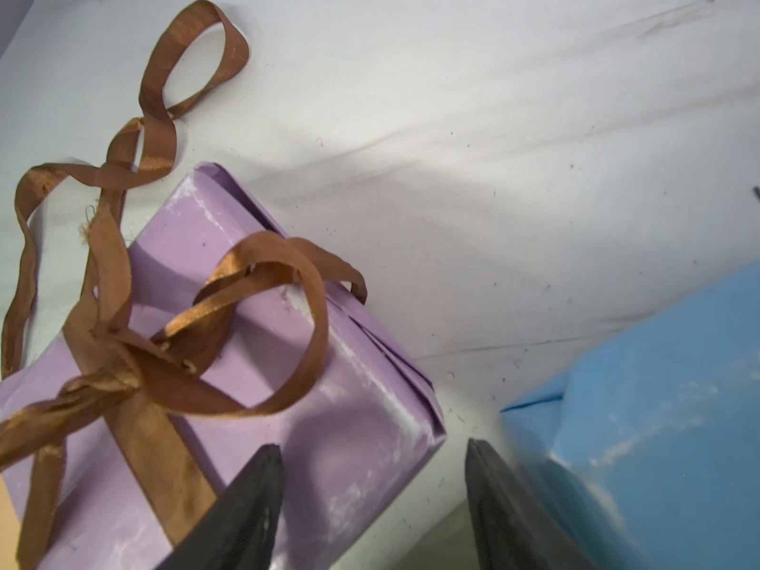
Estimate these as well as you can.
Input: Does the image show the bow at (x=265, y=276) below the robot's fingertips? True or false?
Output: False.
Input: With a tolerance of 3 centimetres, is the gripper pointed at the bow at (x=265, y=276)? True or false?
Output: False.
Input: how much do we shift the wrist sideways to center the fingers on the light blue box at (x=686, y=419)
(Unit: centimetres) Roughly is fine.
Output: 7 centimetres to the right.
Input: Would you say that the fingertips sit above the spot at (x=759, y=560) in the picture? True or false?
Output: True.
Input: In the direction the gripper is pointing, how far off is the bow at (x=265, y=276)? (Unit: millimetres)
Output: That'd be 29 millimetres.
